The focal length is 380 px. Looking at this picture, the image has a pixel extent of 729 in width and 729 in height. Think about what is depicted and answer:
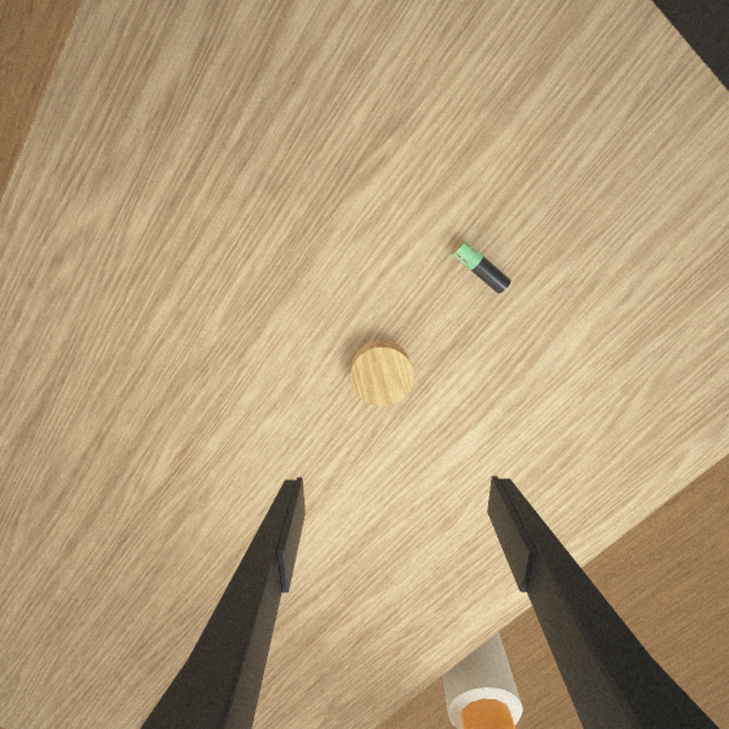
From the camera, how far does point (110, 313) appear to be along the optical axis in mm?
323

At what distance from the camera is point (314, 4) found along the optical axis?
9.88 inches

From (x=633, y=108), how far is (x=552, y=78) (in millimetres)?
62

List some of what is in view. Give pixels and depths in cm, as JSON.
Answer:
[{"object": "battery", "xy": [481, 267], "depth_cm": 29.1}, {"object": "cylinder", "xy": [382, 372], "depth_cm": 31.4}]

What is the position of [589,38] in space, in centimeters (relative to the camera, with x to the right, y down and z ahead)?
(15.0, -21.8, 25.4)

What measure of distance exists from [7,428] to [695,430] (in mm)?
646

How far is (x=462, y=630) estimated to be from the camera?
44.1 cm

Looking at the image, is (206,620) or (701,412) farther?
(206,620)

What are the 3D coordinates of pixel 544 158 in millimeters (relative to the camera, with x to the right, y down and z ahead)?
(132, -151, 278)

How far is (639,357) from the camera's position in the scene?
0.327 metres

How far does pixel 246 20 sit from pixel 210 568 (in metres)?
0.490

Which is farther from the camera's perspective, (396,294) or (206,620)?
(206,620)

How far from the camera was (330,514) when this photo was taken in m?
0.389

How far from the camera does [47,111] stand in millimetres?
274

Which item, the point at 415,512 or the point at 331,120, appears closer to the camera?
the point at 331,120

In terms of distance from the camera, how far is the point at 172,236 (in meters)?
0.301

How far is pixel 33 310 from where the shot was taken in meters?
0.324

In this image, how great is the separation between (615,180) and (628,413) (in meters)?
0.199
